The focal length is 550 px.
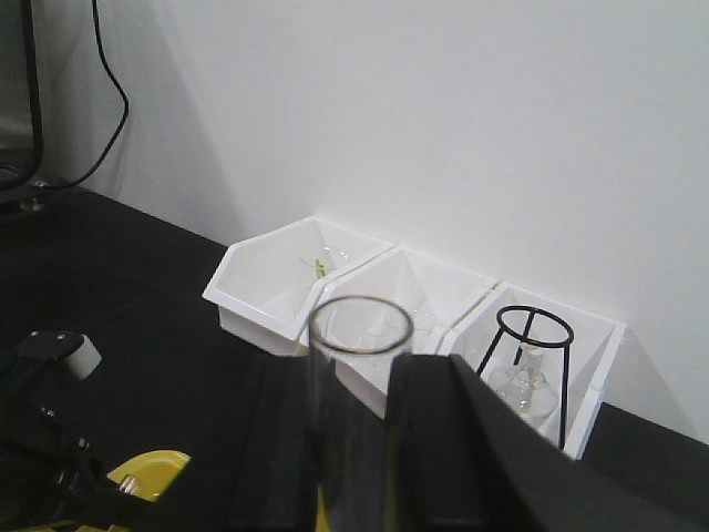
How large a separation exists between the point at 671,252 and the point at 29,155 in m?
1.033

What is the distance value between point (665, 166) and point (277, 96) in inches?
21.28

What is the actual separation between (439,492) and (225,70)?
903 mm

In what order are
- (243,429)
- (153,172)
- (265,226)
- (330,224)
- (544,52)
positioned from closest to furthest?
(243,429), (544,52), (330,224), (265,226), (153,172)

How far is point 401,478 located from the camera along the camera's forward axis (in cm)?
8.8

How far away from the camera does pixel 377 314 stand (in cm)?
10.6

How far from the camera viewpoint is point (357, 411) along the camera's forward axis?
9.7 cm

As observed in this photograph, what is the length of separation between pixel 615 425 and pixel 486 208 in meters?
0.302

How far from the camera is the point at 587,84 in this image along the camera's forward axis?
2.023ft

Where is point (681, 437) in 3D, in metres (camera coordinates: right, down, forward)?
(0.387, 0.224, 0.653)

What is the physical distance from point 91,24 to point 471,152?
77.7 cm

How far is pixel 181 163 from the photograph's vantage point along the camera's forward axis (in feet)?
3.310

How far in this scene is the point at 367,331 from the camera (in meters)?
0.106

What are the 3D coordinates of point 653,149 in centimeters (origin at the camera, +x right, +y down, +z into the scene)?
(32.4, -10.7, 60.0)

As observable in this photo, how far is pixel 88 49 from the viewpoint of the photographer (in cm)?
105.9

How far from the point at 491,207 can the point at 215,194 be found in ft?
1.662

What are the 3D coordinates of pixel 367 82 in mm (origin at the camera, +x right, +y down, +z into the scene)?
(18, -229, 761)

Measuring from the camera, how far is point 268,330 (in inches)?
26.88

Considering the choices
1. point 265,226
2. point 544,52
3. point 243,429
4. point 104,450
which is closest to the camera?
point 243,429

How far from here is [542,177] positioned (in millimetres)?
669

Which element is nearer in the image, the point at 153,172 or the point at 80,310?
the point at 80,310

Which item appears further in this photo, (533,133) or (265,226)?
(265,226)

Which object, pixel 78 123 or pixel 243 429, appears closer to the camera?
pixel 243 429
